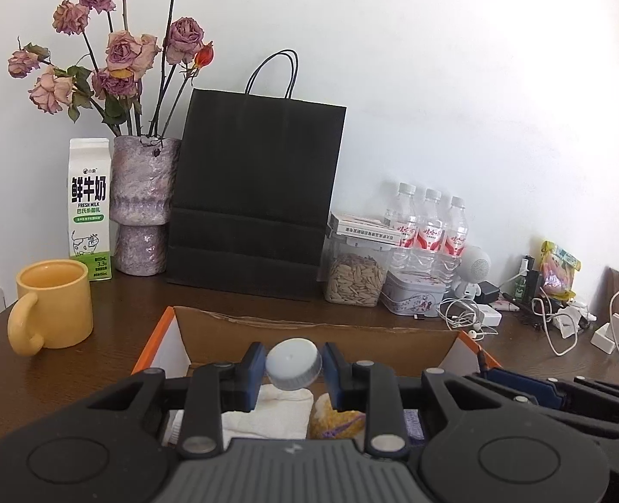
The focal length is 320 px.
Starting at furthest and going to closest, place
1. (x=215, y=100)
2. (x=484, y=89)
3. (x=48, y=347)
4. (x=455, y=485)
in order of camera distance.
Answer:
(x=484, y=89) > (x=215, y=100) > (x=48, y=347) > (x=455, y=485)

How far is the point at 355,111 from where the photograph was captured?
574 millimetres

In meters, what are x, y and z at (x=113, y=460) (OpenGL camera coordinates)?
(-0.037, -0.039, -0.043)

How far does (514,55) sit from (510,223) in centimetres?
43.1

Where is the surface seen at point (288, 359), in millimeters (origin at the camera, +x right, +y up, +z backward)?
(-9, -46, -132)

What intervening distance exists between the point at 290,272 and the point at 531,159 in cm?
65.2

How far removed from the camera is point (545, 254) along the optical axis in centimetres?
67.5

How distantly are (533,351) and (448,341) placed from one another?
293mm

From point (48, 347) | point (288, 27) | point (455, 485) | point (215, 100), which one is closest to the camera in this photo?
point (455, 485)

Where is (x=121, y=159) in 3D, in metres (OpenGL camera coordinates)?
(-0.294, 0.150, -0.434)

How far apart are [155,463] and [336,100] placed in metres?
0.62

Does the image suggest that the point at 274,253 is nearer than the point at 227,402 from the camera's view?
No

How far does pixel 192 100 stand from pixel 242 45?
17.8cm

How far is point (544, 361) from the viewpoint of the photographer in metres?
0.43

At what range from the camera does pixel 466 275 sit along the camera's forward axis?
2.086 ft

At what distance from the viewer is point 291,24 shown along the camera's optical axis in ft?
1.68

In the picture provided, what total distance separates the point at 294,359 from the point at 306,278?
395mm

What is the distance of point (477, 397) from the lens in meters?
0.08

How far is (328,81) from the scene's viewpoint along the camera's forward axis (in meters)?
0.55

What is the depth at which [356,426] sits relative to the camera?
0.627ft

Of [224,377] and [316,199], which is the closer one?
[224,377]

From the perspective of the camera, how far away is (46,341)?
0.25 meters

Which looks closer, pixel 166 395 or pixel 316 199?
pixel 166 395
